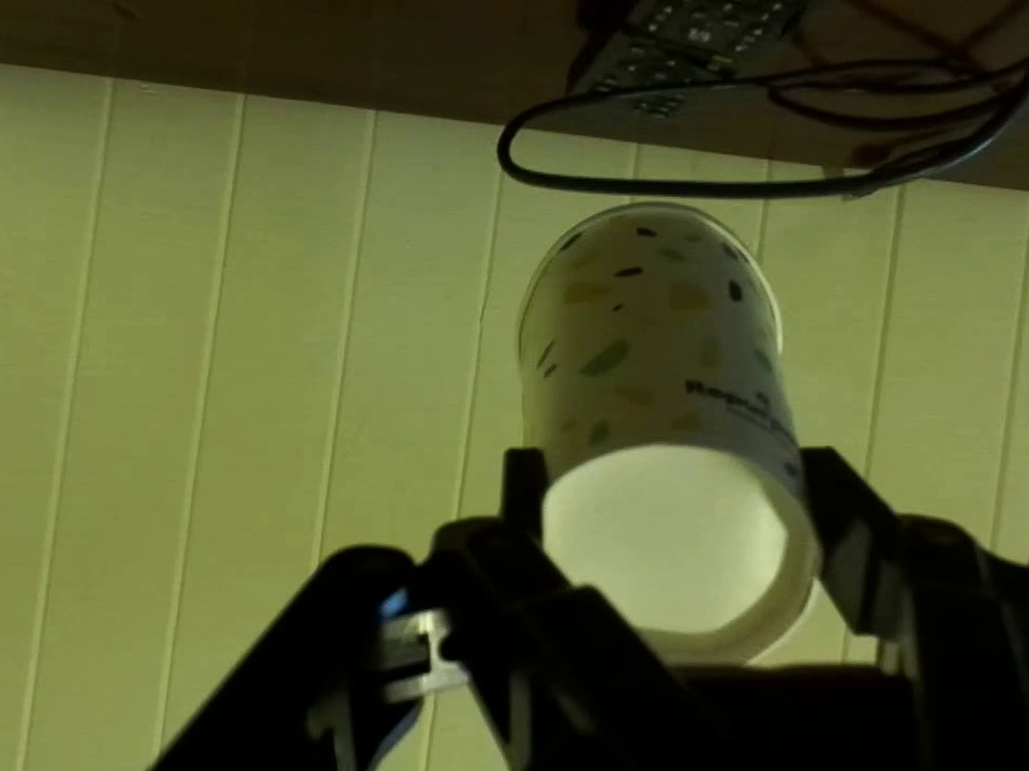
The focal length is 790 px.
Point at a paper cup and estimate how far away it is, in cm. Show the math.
Location: (647, 330)
Edge pixels: (546, 457), (790, 415)
Span in pixels = sqrt((790 - 546)^2 + (457 - 415)^2) = 248 px
Actual span: about 5.1 cm
Distance = focal length * actual span / span in pixels = 790 * 5.1 / 248 = 16.2 cm
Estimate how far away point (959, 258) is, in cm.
47.8
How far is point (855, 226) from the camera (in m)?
0.48
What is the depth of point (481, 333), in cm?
48.5
